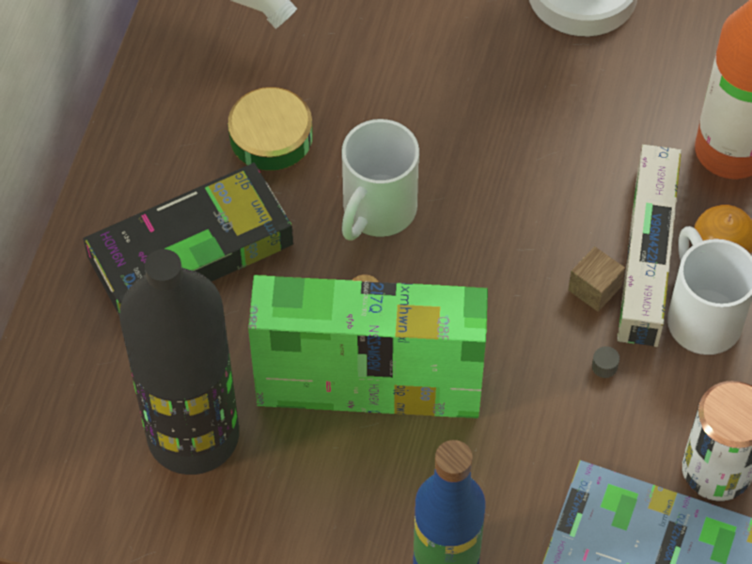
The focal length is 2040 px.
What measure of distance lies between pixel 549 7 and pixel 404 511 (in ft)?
1.913

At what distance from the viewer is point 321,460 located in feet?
6.292

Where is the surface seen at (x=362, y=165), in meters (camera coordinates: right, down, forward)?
(-0.014, -0.116, 2.051)

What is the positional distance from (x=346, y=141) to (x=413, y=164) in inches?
2.75

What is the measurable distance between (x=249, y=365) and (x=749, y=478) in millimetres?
484

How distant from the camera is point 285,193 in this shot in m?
2.067

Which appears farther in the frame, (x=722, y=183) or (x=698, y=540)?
(x=722, y=183)

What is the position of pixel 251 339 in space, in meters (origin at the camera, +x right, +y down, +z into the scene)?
(-0.112, 0.052, 1.832)

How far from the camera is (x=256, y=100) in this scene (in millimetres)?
2082

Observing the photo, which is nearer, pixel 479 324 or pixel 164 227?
pixel 479 324

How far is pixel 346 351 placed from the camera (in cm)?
183.9

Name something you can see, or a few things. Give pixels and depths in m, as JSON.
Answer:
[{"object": "bottle", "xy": [449, 510], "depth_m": 1.711}, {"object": "mug", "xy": [712, 282], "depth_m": 1.992}]

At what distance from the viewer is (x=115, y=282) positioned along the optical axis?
1971 millimetres

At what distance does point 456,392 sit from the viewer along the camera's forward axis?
6.218ft

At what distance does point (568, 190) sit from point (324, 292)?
35.3cm

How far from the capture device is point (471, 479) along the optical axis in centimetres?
172.0

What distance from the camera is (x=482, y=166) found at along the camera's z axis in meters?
2.083

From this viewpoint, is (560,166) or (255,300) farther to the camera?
(560,166)
